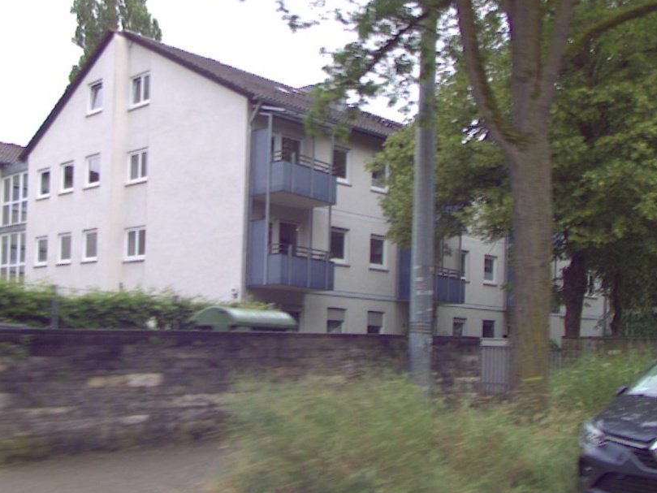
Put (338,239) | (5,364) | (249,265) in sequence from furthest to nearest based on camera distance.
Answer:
1. (338,239)
2. (249,265)
3. (5,364)

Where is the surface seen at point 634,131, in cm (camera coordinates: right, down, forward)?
(671, -242, 1980)

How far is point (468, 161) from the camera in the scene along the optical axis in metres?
19.5

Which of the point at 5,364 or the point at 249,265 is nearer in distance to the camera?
the point at 5,364

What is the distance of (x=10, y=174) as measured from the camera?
115 ft

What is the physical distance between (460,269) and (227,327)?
22.9 m

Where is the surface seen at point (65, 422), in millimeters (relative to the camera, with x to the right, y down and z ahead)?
(-2853, 1831, 8342)

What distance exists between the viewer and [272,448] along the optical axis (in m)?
7.04

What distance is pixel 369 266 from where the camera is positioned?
30.1 m

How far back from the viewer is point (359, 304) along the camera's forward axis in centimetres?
2960

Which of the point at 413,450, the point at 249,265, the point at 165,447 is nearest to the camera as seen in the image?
the point at 413,450

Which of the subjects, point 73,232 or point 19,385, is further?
point 73,232

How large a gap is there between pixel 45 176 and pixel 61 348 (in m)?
31.3

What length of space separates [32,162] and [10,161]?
253cm

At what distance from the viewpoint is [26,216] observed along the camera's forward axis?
33432 mm

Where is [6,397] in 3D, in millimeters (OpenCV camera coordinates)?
(-3306, 1476, 7808)

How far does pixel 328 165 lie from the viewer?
2668 centimetres

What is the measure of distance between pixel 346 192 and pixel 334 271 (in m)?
2.75

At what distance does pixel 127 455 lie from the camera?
8.39 m

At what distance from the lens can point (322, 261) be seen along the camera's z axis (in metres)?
26.3

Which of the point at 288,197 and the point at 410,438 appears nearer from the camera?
the point at 410,438

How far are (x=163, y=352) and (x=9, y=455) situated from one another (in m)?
2.23

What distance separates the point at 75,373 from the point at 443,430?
391cm
